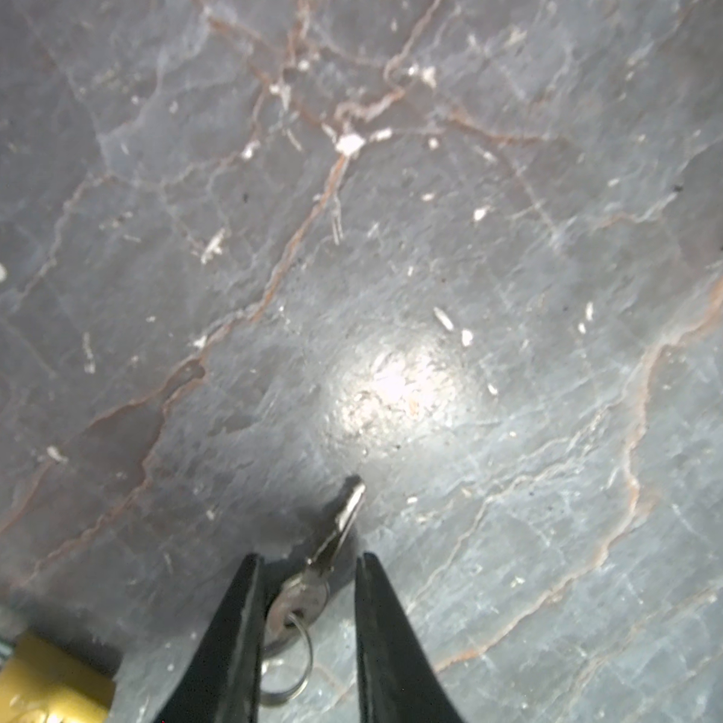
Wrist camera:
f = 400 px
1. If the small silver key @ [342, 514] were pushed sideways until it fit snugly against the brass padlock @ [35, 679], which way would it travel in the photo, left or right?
Left.
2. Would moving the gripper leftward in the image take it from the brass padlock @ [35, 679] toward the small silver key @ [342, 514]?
No.
